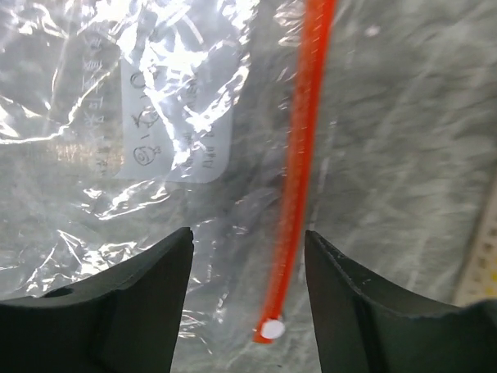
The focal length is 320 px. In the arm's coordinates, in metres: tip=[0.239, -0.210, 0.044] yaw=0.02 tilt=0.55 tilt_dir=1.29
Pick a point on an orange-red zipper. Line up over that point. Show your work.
Orange-red zipper: pixel (299, 115)
Where the gripper would land: (240, 210)
Offset right in the image ≈ 0.030 m
Offset up in the image ≈ 0.051 m
Image right, in the arm's axes = (cos(yaw), sin(yaw)) = (cos(0.02), sin(0.02)) = (1.000, 0.020)
Image up, in the arm's axes = (-sin(yaw), cos(yaw)) = (-0.020, 1.000)
Move = offset right × image right + offset up × image up = 0.030 × (1.000, 0.020) + 0.051 × (-0.020, 1.000) = (0.029, 0.052) m
New position = tip + move = (0.239, -0.210) + (0.029, 0.052) = (0.268, -0.158) m
Distance to move = √(0.029² + 0.052²) = 0.060 m
Lined up to begin with (within 0.02 m)? 0.060 ≥ 0.02, so no
